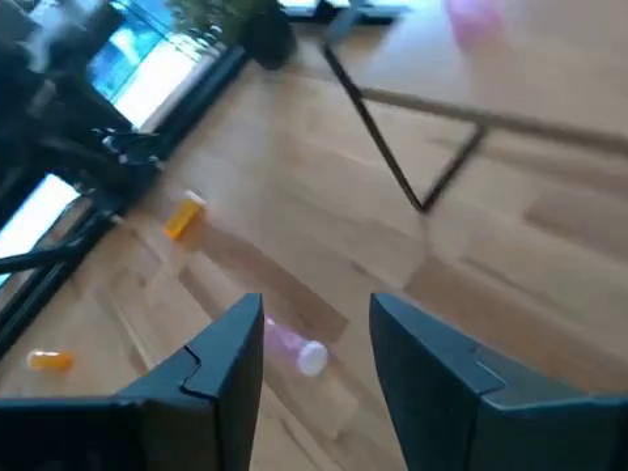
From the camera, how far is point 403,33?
269 mm

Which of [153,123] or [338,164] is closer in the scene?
[338,164]

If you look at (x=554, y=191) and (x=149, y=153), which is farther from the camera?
(x=149, y=153)

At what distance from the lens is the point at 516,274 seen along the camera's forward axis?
313 millimetres

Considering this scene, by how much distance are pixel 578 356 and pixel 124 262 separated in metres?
0.520

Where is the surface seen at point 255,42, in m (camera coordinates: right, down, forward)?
(-0.081, -0.267, 0.582)

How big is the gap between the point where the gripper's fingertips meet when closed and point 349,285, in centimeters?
26.6

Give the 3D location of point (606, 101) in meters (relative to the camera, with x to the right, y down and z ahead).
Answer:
(0.117, -0.054, 0.179)

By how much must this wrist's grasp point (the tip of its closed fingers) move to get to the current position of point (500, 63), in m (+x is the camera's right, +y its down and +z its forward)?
(0.089, -0.104, 0.107)

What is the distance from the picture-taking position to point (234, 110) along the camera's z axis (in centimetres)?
62.7

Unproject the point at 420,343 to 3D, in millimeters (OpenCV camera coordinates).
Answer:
(19, 20, 79)

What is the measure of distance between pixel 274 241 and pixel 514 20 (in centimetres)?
28.7

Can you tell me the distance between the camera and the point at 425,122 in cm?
42.5

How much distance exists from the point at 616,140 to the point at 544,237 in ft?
0.522

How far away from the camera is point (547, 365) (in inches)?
10.85

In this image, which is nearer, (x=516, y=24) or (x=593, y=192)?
(x=516, y=24)

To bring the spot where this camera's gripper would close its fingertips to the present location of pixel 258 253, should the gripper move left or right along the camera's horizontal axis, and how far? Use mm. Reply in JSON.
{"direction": "left", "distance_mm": 62}

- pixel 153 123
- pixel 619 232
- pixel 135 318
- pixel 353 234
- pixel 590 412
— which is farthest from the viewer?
pixel 153 123

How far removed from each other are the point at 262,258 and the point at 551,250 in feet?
0.841

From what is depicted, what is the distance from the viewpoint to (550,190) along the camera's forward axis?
33.3 centimetres

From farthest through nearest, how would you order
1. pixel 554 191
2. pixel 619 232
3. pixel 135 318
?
pixel 135 318 → pixel 554 191 → pixel 619 232

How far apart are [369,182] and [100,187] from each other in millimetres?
425

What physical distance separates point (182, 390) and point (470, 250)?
1.026 ft

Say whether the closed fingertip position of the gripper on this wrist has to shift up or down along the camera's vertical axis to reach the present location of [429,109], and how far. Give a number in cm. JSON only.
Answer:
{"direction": "up", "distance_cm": 8.7}

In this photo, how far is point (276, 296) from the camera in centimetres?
40.5

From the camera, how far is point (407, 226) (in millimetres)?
376

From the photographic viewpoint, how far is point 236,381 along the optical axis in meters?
0.065
